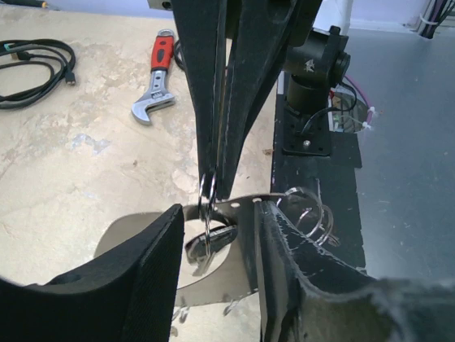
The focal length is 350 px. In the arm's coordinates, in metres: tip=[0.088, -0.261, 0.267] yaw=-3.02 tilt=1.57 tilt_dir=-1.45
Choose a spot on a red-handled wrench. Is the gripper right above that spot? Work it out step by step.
Red-handled wrench: at (157, 98)
Where the gripper would land: (223, 207)
Error right in the image ≈ -0.122 m
Error up in the image ≈ 0.347 m
Image right, in the arm's axes = (cos(yaw), sin(yaw)) = (cos(-3.02), sin(-3.02)) = (-0.993, -0.121)
Image up, in the arm's axes = (-sin(yaw), cos(yaw)) = (0.121, -0.993)
Move = error right × image right + error up × image up = -0.122 × (-0.993, -0.121) + 0.347 × (0.121, -0.993) = (0.163, -0.330) m
Target = tip + move = (0.088, -0.261) + (0.163, -0.330) = (0.251, -0.591) m
Distance to move = √(0.163² + (-0.330)²) = 0.368 m
Lined up (within 0.02 m)? 0.368 ≥ 0.02, so no
